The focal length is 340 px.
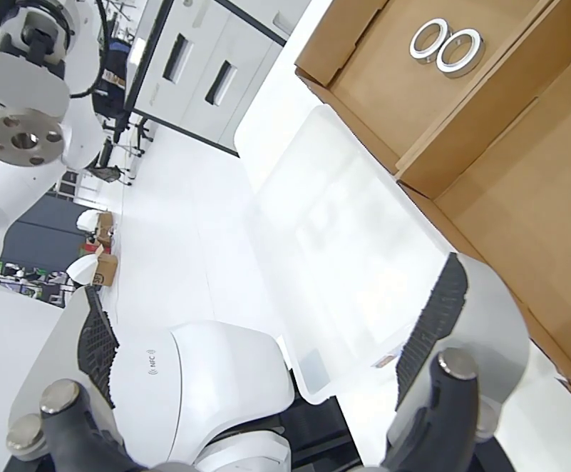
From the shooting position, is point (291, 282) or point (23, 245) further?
point (23, 245)

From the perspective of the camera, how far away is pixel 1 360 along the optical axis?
0.338 m

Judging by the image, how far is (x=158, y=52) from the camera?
0.880 m

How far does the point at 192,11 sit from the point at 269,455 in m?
0.953

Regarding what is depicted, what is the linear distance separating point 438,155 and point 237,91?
816 millimetres

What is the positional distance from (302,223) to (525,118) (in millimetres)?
324

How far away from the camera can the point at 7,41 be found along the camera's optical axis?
0.268m

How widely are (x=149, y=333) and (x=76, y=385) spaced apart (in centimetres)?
46.4

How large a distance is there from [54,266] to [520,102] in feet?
15.880

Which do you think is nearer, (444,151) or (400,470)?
(400,470)

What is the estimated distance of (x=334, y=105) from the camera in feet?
1.598

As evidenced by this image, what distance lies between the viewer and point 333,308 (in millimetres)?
459

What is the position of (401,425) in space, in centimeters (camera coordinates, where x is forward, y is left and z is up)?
(7.5, -2.6, -4.3)

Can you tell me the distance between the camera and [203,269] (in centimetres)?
259.2

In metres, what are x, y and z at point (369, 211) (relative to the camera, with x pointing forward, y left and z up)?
(0.452, -0.105, 0.032)

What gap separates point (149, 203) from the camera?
4180mm

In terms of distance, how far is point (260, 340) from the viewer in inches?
22.52

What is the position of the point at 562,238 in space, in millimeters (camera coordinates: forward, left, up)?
(277, -228, -1)

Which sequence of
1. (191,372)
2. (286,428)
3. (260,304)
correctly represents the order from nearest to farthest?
(191,372)
(286,428)
(260,304)

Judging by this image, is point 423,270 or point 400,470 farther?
point 423,270

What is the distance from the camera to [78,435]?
0.212ft

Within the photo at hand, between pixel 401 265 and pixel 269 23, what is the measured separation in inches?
32.64

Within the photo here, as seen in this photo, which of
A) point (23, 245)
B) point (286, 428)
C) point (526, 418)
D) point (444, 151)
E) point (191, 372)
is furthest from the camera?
point (23, 245)
